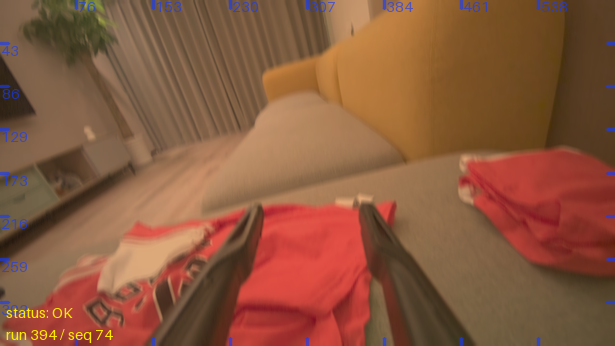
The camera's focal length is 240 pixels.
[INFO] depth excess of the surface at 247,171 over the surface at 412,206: 351 mm.
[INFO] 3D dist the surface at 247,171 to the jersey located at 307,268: 461 mm.
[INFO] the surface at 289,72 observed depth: 2528 mm.
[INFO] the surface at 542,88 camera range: 462 mm.
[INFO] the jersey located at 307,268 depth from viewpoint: 231 mm.
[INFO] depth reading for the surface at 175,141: 3622 mm.
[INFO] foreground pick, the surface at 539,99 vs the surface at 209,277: The surface at 209,277.
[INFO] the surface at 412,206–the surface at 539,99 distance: 452 mm.
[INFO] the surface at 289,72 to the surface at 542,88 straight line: 2424 mm.
